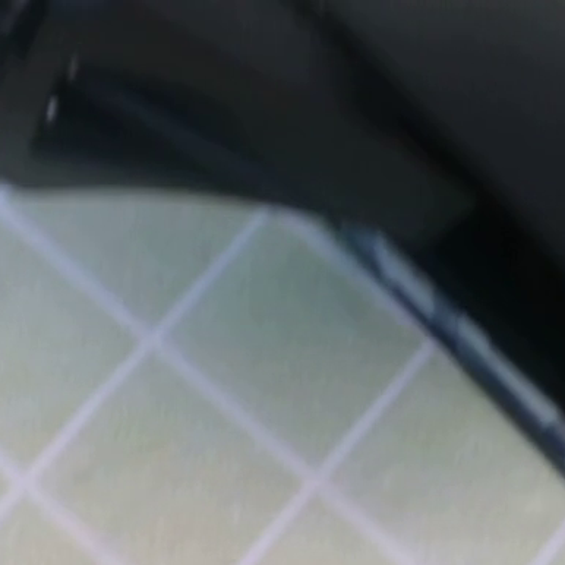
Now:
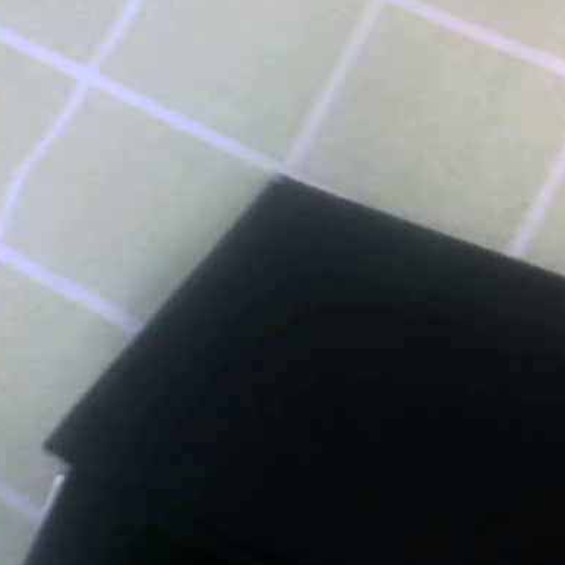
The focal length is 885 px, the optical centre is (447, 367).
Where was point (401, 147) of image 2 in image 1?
out of view
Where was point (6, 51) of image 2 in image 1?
out of view
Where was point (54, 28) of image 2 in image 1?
out of view
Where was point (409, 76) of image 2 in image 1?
out of view
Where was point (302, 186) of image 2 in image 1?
out of view
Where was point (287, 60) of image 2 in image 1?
out of view
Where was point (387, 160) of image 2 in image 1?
out of view
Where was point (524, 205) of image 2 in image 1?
out of view
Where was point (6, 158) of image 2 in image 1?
out of view
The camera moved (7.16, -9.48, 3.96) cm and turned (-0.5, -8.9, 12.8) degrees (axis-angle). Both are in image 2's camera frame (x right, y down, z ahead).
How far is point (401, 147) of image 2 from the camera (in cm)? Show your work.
Same point in image 1: out of view, so can't triangulate
Depth ≈ 16.5 cm
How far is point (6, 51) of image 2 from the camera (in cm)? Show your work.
Same point in image 1: out of view, so can't triangulate
Depth ≈ 18.4 cm
